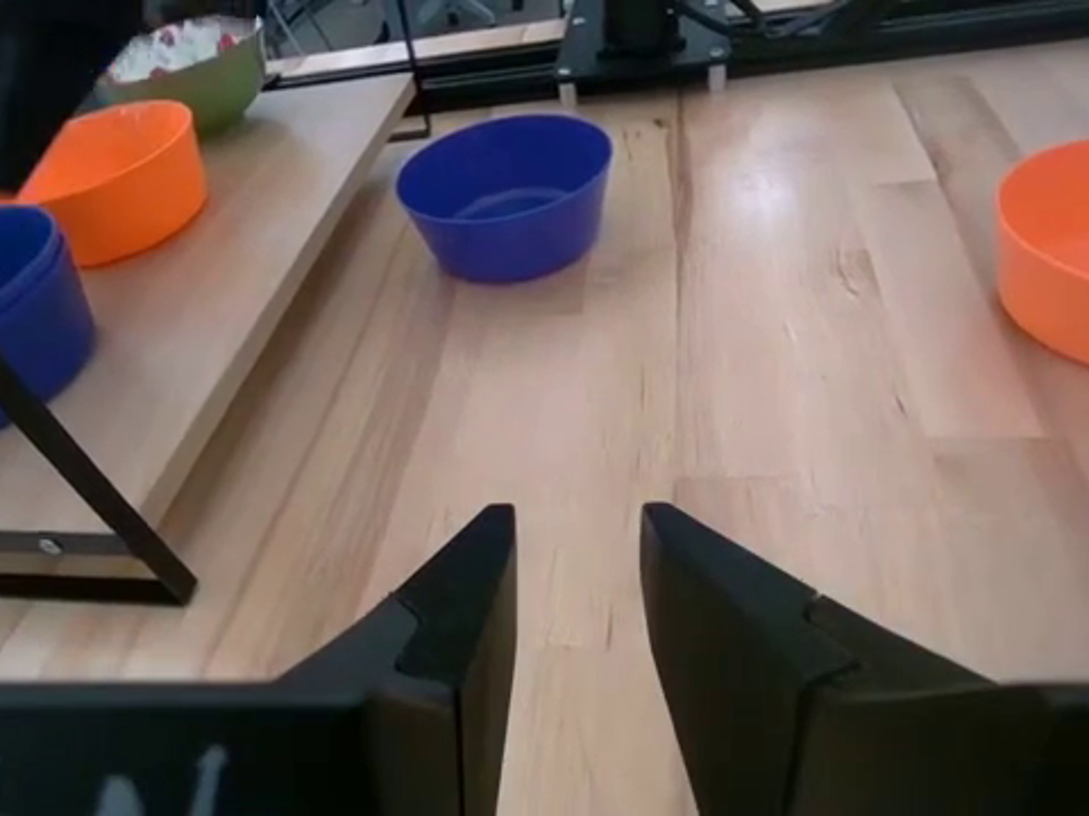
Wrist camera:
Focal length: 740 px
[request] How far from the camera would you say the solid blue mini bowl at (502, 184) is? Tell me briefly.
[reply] Looks like 456 mm.
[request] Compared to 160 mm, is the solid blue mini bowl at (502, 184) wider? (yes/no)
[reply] No.
